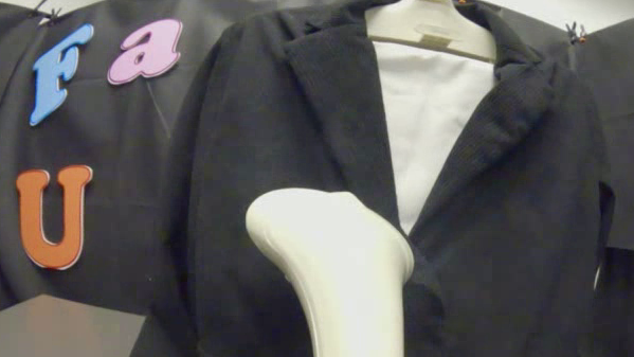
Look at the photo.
Depth to the white shirt at pixel <426, 129>, please. [mm] Answer in a sentence.

The depth is 266 millimeters.

I'd like to know the distance between the white shirt at pixel <426, 129> and the garment steamer at pixel <346, 352>. [mm] Answer in a sentence.

I'd say 218 millimeters.

Answer this for the image: the garment steamer at pixel <346, 352> closer to the camera than pixel <620, 122>? Reply YES or NO.

YES

Compute the norm of the vector from pixel <451, 287> to the dark jacket at pixel <505, 225>. [mm] Tell me briefly.

Roughly 73 millimeters in a straight line.

Along the viewing direction, how far away is the dark jacket at pixel <505, 225>? [mm] Tell me briefly.

Roughly 235 millimeters.

What distance separates pixel <536, 105> from the camera? [mm] Answer in a sentence.

Pixel <536, 105> sits about 253 millimeters away.

